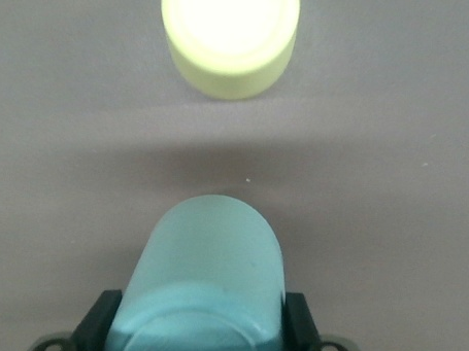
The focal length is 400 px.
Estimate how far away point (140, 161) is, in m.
0.254
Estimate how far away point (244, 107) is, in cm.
24.8
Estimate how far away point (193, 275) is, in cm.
13.4
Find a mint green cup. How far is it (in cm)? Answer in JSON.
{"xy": [194, 342], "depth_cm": 12.4}
